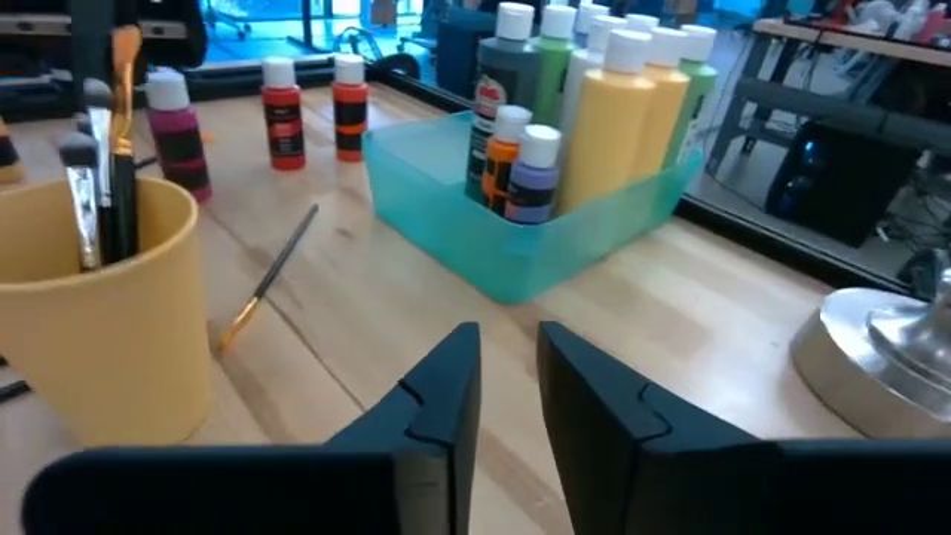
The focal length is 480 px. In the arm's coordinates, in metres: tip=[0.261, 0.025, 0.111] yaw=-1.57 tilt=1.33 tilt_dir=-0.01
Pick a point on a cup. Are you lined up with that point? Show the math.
Cup: pixel (104, 336)
Spot straight below the gripper: below the image
Offset right in the image ~ -0.140 m
Offset up in the image ~ 0.046 m
Image right, in the arm's axes = (cos(yaw), sin(yaw)) = (cos(-1.57), sin(-1.57)) = (0.001, -1.000)
Image up, in the arm's axes = (-sin(yaw), cos(yaw)) = (1.000, 0.001)
Move = offset right * image right + offset up * image up = -0.140 * (0.001, -1.000) + 0.046 * (1.000, 0.001) = (0.046, 0.140) m
New position = tip + move = (0.261, 0.025) + (0.046, 0.140) = (0.307, 0.165) m
Distance to move = sqrt(0.046**2 + 0.140**2) = 0.147 m
Lined up (within 0.02 m)? 0.147 >= 0.02, so no
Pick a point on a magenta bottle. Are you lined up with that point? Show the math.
Magenta bottle: pixel (173, 116)
Spot straight below the gripper: below the image
Offset right in the image ~ -0.233 m
Offset up in the image ~ 0.277 m
Image right, in the arm's axes = (cos(yaw), sin(yaw)) = (cos(-1.57), sin(-1.57)) = (0.001, -1.000)
Image up, in the arm's axes = (-sin(yaw), cos(yaw)) = (1.000, 0.001)
Move = offset right * image right + offset up * image up = -0.233 * (0.001, -1.000) + 0.277 * (1.000, 0.001) = (0.277, 0.233) m
New position = tip + move = (0.261, 0.025) + (0.277, 0.233) = (0.538, 0.258) m
Distance to move = sqrt(0.277**2 + 0.233**2) = 0.362 m
Lined up (within 0.02 m)? 0.362 >= 0.02, so no
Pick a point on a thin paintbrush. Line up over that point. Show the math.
Thin paintbrush: pixel (272, 274)
Spot straight below the gripper: below the image
Offset right in the image ~ -0.142 m
Offset up in the image ~ 0.188 m
Image right, in the arm's axes = (cos(yaw), sin(yaw)) = (cos(-1.57), sin(-1.57)) = (0.001, -1.000)
Image up, in the arm's axes = (-sin(yaw), cos(yaw)) = (1.000, 0.001)
Move = offset right * image right + offset up * image up = -0.142 * (0.001, -1.000) + 0.188 * (1.000, 0.001) = (0.188, 0.142) m
New position = tip + move = (0.261, 0.025) + (0.188, 0.142) = (0.449, 0.167) m
Distance to move = sqrt(0.188**2 + 0.142**2) = 0.236 m
Lined up before moving (within 0.02 m)? 0.236 >= 0.02, so no
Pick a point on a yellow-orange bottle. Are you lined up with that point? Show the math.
Yellow-orange bottle: pixel (615, 101)
Spot straight below the gripper: below the image
Offset right in the image ~ 0.085 m
Offset up in the image ~ 0.243 m
Image right, in the arm's axes = (cos(yaw), sin(yaw)) = (cos(-1.57), sin(-1.57)) = (0.001, -1.000)
Image up, in the arm's axes = (-sin(yaw), cos(yaw)) = (1.000, 0.001)
Move = offset right * image right + offset up * image up = 0.085 * (0.001, -1.000) + 0.243 * (1.000, 0.001) = (0.243, -0.085) m
New position = tip + move = (0.261, 0.025) + (0.243, -0.085) = (0.504, -0.060) m
Distance to move = sqrt(0.243**2 + (-0.085)**2) = 0.257 m
Lined up (within 0.02 m)? 0.257 >= 0.02, so no
